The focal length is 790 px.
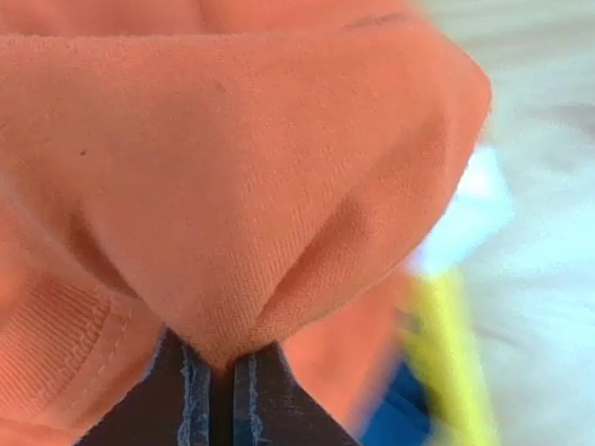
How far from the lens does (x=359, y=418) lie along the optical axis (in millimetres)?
279

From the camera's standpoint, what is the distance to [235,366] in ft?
0.371

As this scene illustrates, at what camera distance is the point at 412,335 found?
0.278 metres

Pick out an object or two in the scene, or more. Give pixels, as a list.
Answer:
- orange t-shirt [173,160]

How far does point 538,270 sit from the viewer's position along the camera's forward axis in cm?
33.2

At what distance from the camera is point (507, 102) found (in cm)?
32.5

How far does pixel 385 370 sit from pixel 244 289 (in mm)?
173

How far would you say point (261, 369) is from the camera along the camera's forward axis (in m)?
0.111

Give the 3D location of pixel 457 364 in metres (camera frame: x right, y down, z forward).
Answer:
(0.053, 0.048, 0.269)

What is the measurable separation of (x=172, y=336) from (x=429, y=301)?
15.8 centimetres

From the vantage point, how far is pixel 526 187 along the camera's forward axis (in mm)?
329

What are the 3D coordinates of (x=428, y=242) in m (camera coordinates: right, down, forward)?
(0.041, 0.006, 0.254)

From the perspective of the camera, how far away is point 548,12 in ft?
1.058
